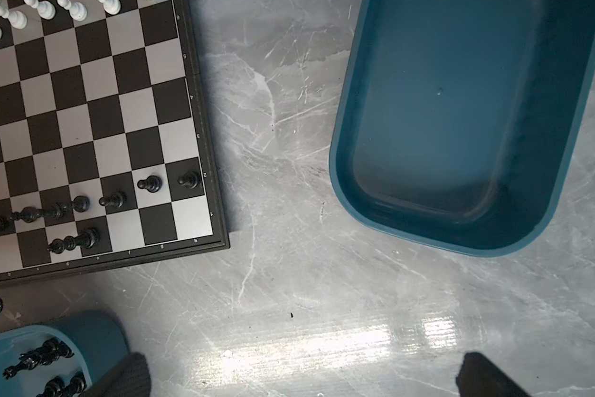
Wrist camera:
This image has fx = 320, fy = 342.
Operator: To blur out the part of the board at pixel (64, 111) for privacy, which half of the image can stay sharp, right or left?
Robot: Right.
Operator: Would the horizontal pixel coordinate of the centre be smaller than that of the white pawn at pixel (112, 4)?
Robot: No.
